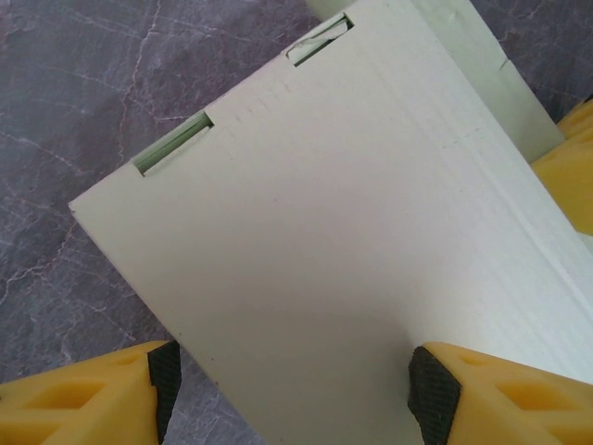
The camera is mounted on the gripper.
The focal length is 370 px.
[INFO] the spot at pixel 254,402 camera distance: 9.0 cm.
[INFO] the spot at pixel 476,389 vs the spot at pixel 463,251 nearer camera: The spot at pixel 476,389.
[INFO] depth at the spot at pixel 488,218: 9.7 cm.
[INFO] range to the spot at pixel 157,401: 8.0 cm.
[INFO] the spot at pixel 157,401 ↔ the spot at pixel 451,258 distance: 7.9 cm.
